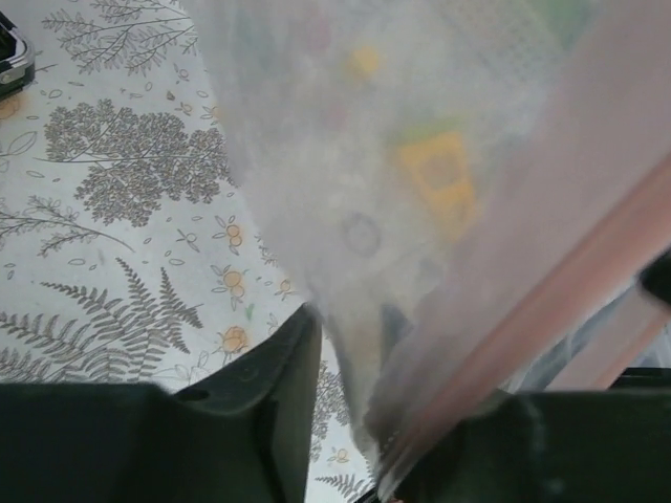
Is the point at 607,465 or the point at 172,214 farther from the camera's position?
the point at 172,214

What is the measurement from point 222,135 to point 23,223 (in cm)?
14.7

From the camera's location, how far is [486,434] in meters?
0.042

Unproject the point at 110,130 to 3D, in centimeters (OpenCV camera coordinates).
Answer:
(-15.3, -8.2, 31.3)

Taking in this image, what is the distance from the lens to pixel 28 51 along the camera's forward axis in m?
0.261

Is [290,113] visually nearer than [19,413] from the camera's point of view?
No

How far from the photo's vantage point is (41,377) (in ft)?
0.870

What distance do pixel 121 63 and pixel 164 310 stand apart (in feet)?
0.587

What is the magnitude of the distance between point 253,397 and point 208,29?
1.204 feet

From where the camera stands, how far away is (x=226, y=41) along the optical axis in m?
0.373

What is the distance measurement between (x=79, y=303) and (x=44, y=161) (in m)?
0.092

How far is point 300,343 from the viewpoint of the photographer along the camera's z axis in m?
0.106

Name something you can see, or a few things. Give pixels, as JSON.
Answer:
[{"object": "zipper", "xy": [622, 232]}]

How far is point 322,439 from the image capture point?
1.136ft

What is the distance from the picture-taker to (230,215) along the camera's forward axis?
0.346m

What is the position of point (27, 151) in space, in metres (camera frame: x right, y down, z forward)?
(-0.190, -0.062, 0.286)

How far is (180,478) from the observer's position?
0.043m

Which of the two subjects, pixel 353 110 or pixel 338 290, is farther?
pixel 353 110
